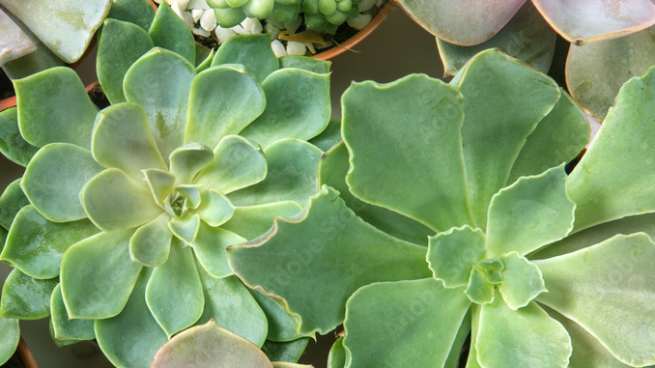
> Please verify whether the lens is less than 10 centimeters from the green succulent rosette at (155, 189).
Nope.
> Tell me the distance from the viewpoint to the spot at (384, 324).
28.1 centimeters.
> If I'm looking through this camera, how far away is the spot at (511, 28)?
31.0 centimeters.
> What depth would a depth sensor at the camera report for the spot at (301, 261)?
27.6 centimeters.
